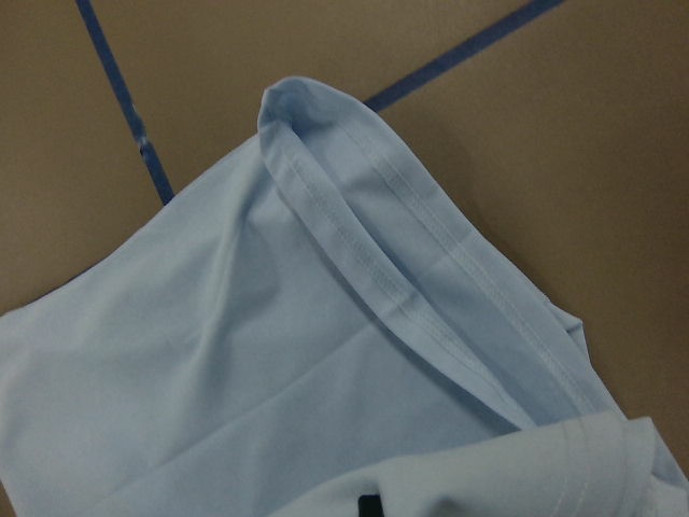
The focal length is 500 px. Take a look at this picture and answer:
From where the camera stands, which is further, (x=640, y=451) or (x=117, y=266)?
(x=117, y=266)

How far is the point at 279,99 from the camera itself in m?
0.283

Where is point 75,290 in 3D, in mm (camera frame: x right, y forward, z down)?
(-179, 330, 22)

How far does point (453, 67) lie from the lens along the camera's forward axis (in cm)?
27.6

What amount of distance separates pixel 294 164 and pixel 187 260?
3.53 inches

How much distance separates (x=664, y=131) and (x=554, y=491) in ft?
0.597

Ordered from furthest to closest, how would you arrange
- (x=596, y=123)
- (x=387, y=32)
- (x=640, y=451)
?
(x=387, y=32) > (x=596, y=123) > (x=640, y=451)

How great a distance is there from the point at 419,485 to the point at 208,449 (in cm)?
16.8

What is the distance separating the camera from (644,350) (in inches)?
9.55

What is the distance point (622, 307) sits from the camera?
0.809ft

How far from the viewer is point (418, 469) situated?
177mm

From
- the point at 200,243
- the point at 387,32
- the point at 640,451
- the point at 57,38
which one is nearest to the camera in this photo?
the point at 640,451

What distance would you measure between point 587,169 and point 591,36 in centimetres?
7.1

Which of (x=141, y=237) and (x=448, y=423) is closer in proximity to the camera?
(x=448, y=423)

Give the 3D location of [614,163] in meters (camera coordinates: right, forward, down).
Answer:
(0.136, 0.252, -0.048)

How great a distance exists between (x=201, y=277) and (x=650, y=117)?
262 millimetres

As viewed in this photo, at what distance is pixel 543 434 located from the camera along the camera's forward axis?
19.3 centimetres

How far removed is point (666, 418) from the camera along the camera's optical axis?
9.36 inches

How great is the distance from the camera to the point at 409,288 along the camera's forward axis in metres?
0.264

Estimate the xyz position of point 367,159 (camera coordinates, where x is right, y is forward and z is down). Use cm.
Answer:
(1.2, 27.3, -5.3)

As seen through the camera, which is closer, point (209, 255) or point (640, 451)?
point (640, 451)

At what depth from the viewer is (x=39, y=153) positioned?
1.138 ft

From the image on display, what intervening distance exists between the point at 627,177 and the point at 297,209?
17.2cm
